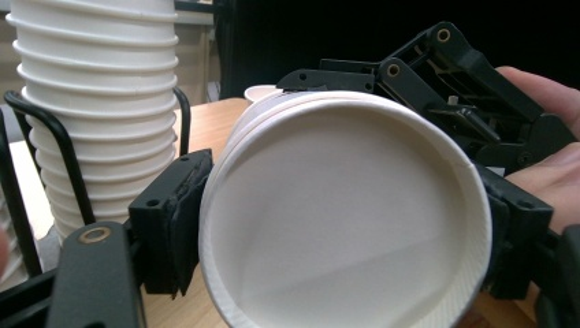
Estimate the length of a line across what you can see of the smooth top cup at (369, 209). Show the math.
True span ≈ 7.3 cm
Endpoints: (201, 209), (487, 209)
Span in pixels = 487 - 201 = 286 px
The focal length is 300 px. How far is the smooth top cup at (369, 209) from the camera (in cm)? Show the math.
Distance = focal length * true span / span in pixels = 300 * 7.3 / 286 = 7.7 cm
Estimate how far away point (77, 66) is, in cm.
15.3
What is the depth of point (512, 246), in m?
0.07
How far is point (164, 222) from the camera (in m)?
0.07
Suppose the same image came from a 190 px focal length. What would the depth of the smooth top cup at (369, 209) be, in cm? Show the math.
Distance = focal length * true span / span in pixels = 190 * 7.3 / 286 = 4.8 cm
